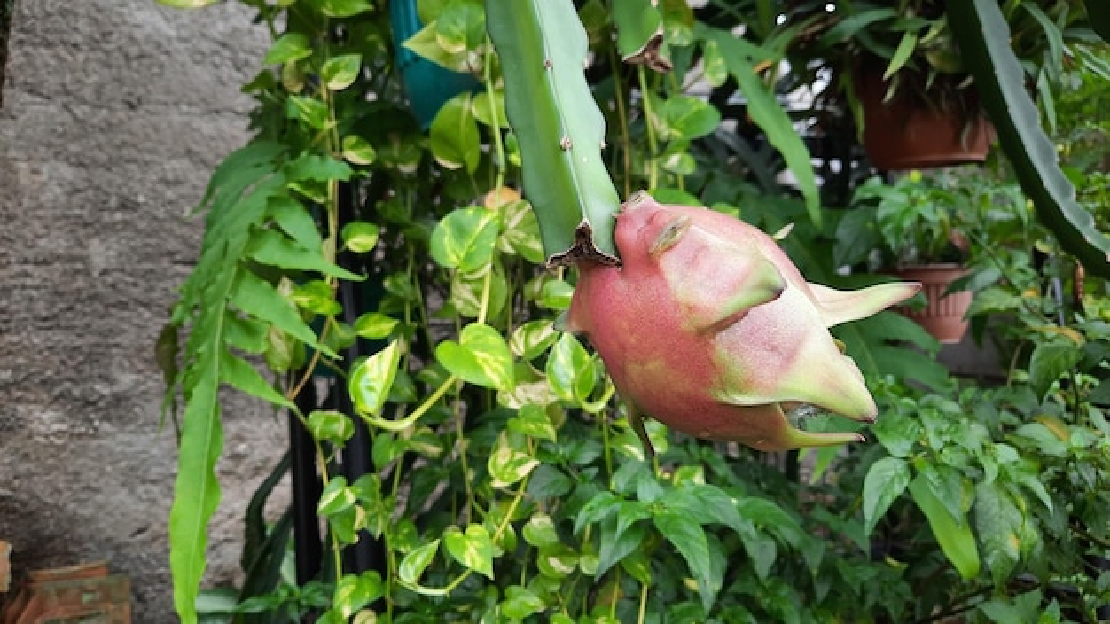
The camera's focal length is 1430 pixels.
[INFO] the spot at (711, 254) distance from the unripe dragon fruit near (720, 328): 0.030 meters
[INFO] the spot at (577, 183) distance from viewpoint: 0.585 meters
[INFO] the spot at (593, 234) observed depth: 0.566 meters
